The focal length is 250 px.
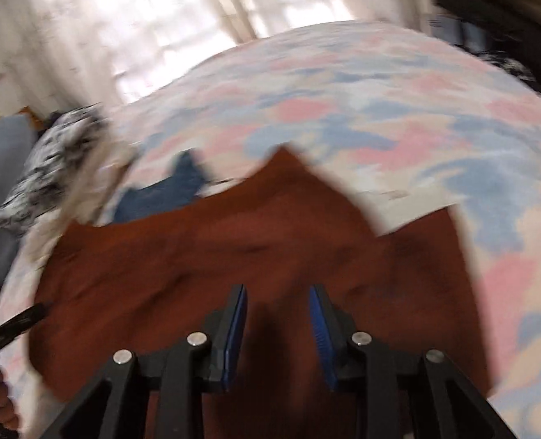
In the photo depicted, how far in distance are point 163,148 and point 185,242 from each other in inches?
13.40

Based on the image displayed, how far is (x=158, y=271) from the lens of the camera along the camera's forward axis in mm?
184

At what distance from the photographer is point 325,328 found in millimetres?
83

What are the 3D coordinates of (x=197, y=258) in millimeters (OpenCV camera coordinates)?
(-55, 29, 181)

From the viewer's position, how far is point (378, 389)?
0.168 feet

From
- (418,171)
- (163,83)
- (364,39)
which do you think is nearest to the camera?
(418,171)

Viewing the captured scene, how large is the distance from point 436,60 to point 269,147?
1.314ft

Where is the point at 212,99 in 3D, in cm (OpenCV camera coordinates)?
(-14.0, -28.5, 53.9)

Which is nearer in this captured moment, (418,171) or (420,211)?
(420,211)

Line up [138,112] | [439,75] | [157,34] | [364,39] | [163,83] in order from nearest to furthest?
[439,75], [364,39], [138,112], [157,34], [163,83]

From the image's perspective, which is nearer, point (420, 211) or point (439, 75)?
point (420, 211)

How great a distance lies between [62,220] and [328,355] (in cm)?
47.1

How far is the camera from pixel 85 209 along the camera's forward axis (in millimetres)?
373

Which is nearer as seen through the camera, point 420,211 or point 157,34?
point 420,211

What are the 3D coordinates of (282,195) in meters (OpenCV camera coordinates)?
(0.010, -0.019, 0.195)

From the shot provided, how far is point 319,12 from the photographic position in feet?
2.915

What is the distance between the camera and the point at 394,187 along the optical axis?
21.4 cm

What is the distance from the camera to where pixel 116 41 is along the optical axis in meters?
0.881

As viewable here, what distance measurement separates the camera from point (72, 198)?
0.346 metres

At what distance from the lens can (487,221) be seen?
0.496ft

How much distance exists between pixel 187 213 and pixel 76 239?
222mm

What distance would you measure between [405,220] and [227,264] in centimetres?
14.7

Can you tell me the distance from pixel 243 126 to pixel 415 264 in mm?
345
